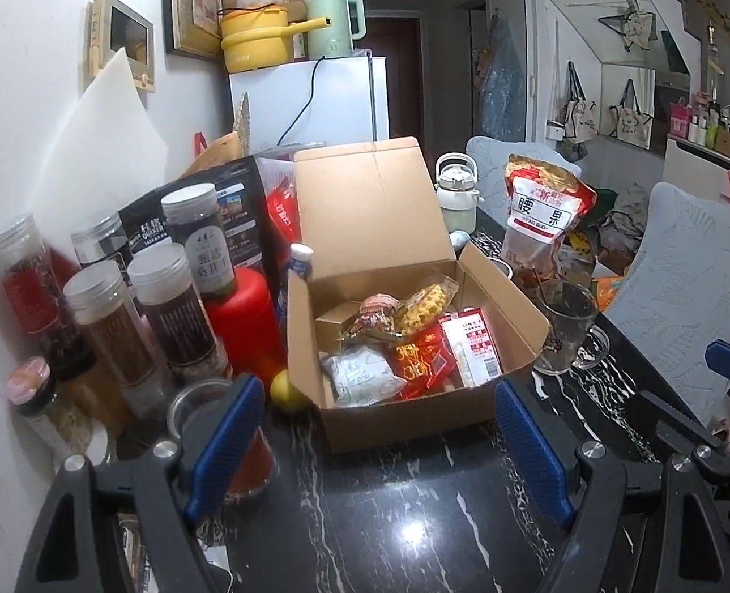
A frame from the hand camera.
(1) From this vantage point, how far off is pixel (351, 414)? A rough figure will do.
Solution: Around 32 cm
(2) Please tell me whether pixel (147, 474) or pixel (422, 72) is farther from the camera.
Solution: Pixel (422, 72)
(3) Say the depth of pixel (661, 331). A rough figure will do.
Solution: Around 59 cm
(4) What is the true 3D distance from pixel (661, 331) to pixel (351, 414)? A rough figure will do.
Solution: Around 75 cm
